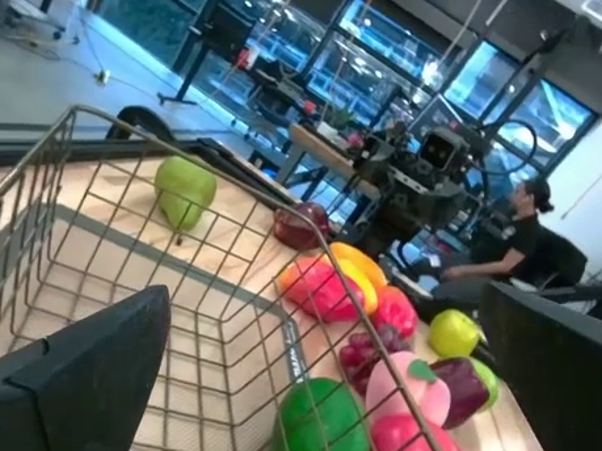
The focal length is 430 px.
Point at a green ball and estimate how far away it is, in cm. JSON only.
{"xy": [306, 422], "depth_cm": 27.4}
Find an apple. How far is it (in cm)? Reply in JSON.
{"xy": [455, 331], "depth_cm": 63.9}
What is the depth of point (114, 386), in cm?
8.0
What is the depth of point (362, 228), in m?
0.75
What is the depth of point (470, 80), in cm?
342.0
